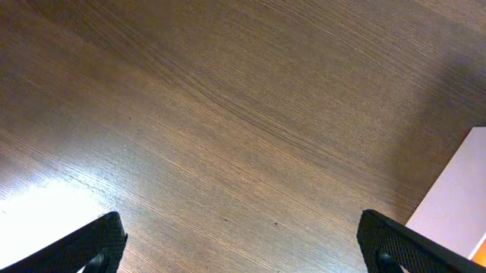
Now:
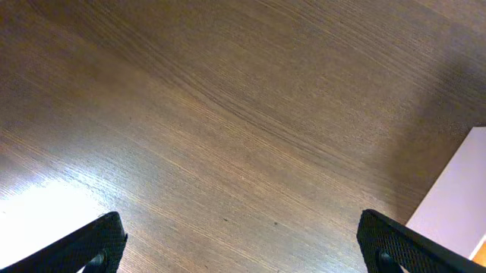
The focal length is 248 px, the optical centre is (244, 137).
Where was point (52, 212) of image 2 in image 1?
[52, 212]
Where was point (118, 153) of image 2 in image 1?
[118, 153]
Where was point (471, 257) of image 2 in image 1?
[470, 257]
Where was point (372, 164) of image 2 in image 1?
[372, 165]
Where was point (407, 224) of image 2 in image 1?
[407, 224]
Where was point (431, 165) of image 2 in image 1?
[431, 165]
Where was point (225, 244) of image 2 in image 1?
[226, 244]
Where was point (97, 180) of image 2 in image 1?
[97, 180]
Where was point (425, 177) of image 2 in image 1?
[425, 177]
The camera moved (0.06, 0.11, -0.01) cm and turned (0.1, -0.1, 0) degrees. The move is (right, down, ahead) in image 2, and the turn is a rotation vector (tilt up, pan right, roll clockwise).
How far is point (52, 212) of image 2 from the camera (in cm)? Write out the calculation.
Match in image 1: (52, 212)
Lens distortion: small
Without the rotation = (52, 212) rotated by (-0.1, 0.1, 0) degrees = (53, 212)
Disparity in x = 53 − 52 = 1 px, too small to triangulate
Depth ≈ 37.6 cm
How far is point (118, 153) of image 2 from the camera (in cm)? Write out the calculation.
Match in image 1: (118, 153)
Lens distortion: small
Without the rotation = (118, 153) rotated by (-0.1, 0.1, 0) degrees = (119, 153)
Disparity in x = 119 − 118 = 1 px, too small to triangulate
Depth ≈ 37.1 cm
